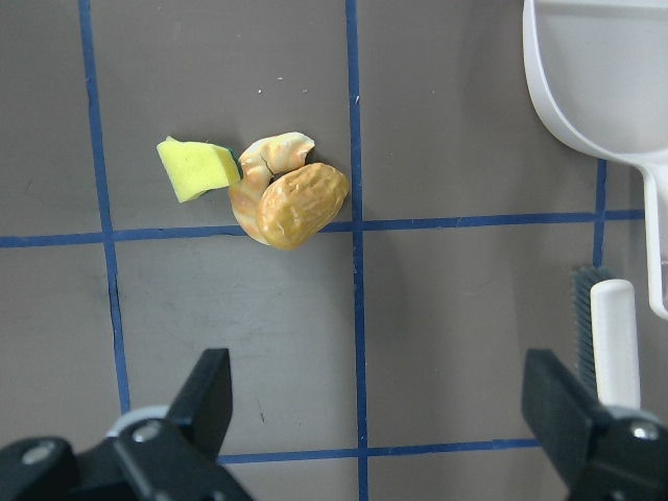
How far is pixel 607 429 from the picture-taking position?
101 millimetres

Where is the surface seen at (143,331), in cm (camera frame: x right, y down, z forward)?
(-18.9, 8.0, 46.9)

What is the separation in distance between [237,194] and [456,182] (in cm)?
20.8

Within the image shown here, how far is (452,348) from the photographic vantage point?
48.2 cm

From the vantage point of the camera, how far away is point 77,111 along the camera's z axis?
0.442m

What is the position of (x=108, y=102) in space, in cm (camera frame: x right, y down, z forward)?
(-21.1, -13.4, 44.1)

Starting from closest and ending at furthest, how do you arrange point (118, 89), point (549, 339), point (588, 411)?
point (588, 411) → point (118, 89) → point (549, 339)

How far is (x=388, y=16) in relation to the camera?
1.433 ft

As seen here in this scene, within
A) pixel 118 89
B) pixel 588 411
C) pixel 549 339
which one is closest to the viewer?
pixel 588 411

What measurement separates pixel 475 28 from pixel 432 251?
210 millimetres

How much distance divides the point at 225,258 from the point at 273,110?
147 millimetres

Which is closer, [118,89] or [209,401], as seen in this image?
[209,401]

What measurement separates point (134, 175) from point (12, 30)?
16.5cm

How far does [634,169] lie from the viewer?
0.478 metres

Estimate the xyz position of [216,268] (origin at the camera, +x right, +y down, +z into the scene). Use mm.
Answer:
(-117, 19, 465)

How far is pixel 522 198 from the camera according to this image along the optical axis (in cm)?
47.2

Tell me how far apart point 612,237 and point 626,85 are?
14.9 cm

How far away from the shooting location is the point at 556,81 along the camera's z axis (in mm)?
462

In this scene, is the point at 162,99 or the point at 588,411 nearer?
the point at 588,411

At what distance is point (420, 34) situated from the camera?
442 mm

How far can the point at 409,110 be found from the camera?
0.452 metres

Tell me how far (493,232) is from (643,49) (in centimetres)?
22.2

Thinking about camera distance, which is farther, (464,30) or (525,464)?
(525,464)
